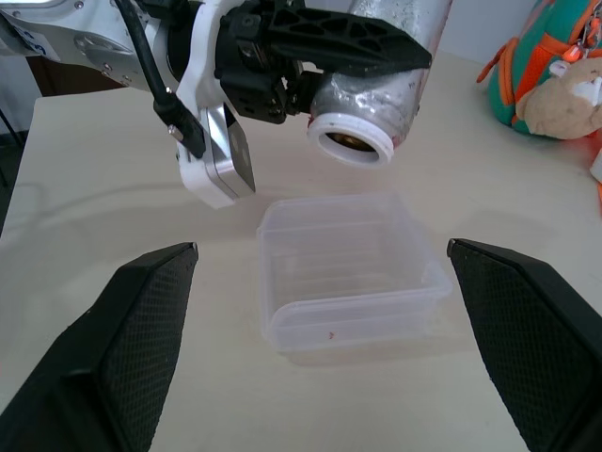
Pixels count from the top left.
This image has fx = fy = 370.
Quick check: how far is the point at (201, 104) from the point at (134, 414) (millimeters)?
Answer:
138 millimeters
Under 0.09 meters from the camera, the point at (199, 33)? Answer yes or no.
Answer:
No
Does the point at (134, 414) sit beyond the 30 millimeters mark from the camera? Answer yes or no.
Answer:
Yes
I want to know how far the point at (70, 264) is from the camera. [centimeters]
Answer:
30.4 centimeters
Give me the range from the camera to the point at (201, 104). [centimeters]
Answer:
16.9 centimeters
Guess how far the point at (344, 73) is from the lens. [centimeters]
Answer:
16.2 centimeters
